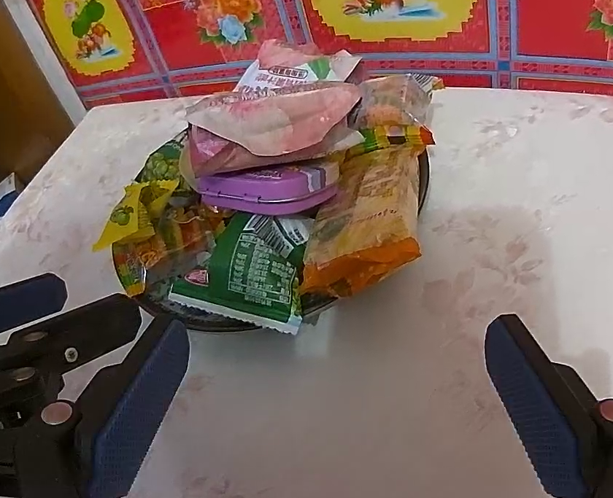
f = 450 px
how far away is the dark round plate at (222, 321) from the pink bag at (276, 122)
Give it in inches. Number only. 3
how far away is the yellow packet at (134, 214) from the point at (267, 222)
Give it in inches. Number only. 3
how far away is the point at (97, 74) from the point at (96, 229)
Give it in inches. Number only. 9
